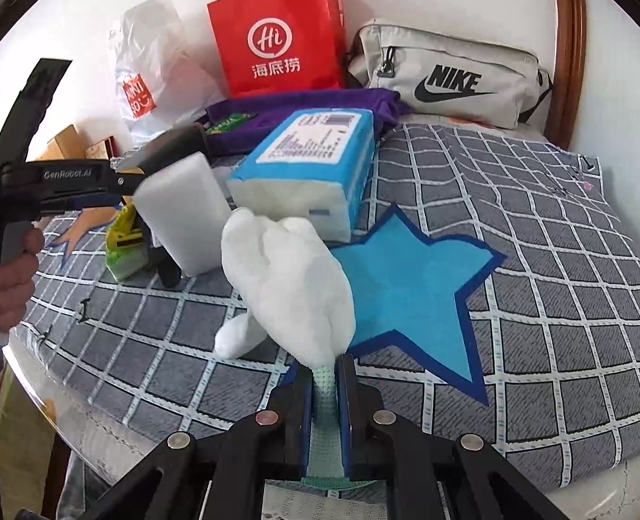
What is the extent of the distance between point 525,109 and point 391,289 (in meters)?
0.58

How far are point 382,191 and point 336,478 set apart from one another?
0.763ft

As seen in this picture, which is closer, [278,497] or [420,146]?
[278,497]

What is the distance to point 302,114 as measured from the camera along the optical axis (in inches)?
10.92

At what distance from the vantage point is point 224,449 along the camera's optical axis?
0.06m

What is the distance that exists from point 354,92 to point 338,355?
0.47 m

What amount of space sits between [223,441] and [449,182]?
0.27 m

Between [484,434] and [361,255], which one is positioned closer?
[484,434]

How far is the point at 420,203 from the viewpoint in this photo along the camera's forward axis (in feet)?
0.78

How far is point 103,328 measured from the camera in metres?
0.18

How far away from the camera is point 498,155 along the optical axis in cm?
31.5

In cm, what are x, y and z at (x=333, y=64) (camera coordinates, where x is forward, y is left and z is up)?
(42.8, -2.3, 35.7)

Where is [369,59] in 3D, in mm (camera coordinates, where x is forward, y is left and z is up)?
(414, -85, 365)

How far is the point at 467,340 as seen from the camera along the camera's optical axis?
0.14 meters

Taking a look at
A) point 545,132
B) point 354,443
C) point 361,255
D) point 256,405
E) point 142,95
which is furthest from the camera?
point 545,132

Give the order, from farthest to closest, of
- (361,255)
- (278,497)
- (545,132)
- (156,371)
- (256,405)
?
(545,132)
(361,255)
(156,371)
(256,405)
(278,497)

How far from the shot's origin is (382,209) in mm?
237

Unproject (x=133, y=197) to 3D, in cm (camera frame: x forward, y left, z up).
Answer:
(15.5, 12.2, 4.4)

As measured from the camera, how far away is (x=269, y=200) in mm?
202

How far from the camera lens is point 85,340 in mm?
174

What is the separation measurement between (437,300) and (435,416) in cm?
7.0

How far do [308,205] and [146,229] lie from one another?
0.13 meters

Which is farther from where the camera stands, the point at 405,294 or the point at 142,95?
the point at 142,95
